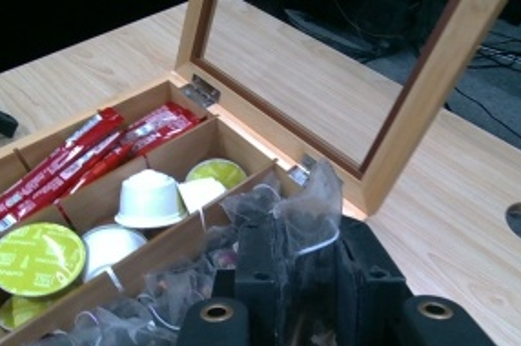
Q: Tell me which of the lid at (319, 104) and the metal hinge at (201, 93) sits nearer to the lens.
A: The lid
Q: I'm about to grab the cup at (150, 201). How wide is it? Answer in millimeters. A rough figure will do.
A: 41 mm
